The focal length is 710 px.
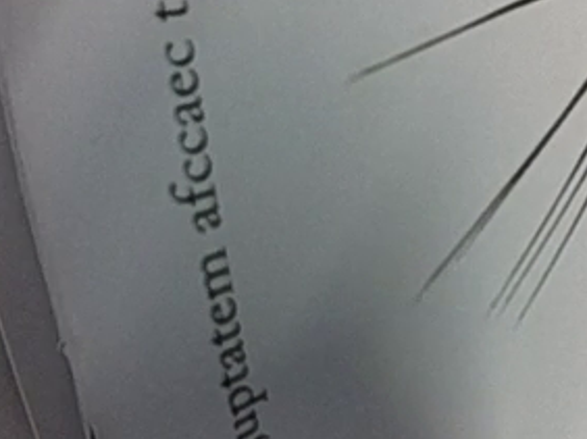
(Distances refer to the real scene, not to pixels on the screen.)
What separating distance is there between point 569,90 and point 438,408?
0.048 meters

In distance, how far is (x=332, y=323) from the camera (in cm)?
7.6

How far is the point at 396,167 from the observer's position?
79mm

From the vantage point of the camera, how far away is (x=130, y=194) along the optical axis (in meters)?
0.064

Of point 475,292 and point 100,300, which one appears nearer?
point 100,300

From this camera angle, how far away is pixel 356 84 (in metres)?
0.075

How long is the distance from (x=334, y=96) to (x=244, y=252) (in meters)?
0.019

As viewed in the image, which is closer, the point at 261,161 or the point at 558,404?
the point at 261,161

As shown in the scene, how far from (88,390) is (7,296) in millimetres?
33

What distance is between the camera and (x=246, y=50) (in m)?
0.068

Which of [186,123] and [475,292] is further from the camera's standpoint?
[475,292]

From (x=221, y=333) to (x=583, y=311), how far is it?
0.200ft

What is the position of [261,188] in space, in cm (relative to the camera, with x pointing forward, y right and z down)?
(7.1, -0.3, -0.3)

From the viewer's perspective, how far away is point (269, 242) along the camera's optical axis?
7.2cm

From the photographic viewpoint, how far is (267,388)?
0.072 m

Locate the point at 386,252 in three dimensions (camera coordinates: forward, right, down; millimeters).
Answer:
(79, 10, 4)

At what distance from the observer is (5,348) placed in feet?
0.294

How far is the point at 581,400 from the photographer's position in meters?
0.104

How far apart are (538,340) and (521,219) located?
18 mm

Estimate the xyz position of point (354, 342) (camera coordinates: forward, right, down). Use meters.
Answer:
(0.078, 0.007, 0.014)
